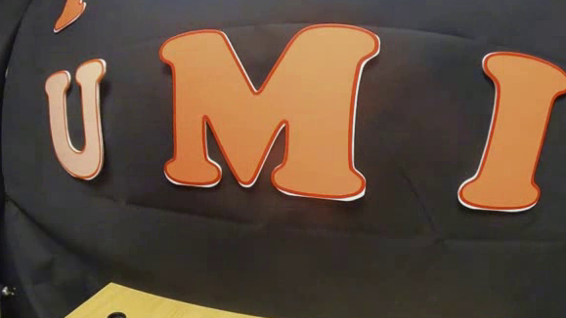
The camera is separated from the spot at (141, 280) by 70.5 centimetres.
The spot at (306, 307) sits 60.9 centimetres from the camera.
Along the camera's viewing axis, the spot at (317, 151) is 47.1 centimetres out.
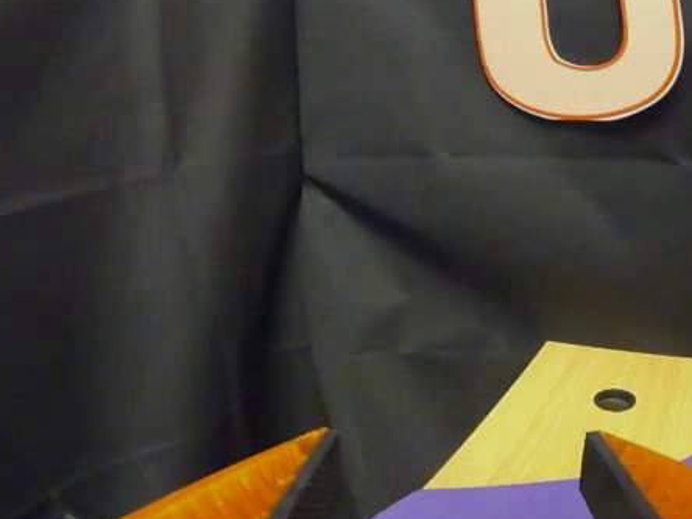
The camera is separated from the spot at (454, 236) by 83.4 centimetres.
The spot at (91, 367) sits 65.5 centimetres from the camera.
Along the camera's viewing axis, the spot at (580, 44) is 57.0 centimetres out.
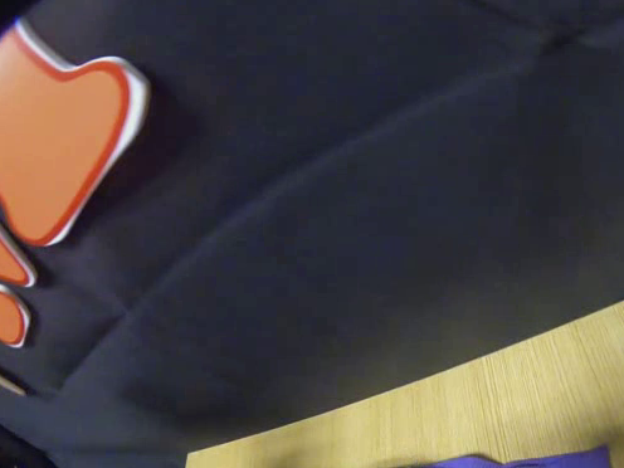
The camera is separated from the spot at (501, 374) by 34.2 centimetres.
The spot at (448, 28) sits 14.3 centimetres from the camera.
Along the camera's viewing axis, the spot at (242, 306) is 28.8 centimetres out.
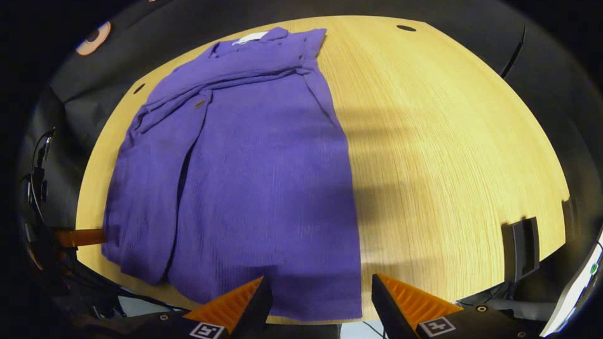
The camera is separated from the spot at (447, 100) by 21.7 centimetres.
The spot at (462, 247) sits 13.0 centimetres from the camera.
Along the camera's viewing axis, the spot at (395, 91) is 23.5 centimetres out.
